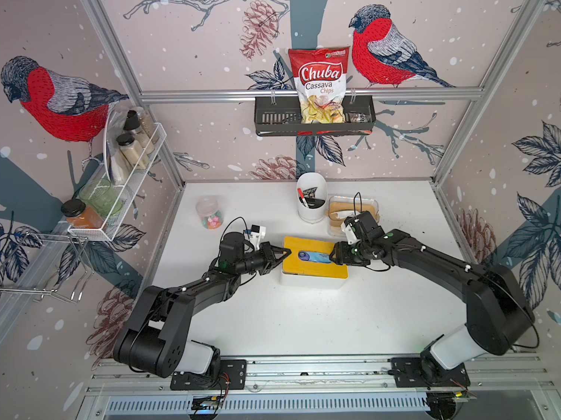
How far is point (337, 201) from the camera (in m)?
1.053
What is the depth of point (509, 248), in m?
0.871
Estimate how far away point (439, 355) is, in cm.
62.8
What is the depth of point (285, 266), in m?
0.830
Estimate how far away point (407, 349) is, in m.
0.795
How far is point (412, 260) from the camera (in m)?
0.578
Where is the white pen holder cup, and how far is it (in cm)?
(311, 187), 105.4 cm
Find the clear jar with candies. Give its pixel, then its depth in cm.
(210, 211), 100.6 cm
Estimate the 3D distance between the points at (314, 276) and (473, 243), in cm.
66.2
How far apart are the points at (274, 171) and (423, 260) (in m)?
0.826
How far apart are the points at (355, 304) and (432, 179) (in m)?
0.730
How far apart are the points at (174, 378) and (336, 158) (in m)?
0.980
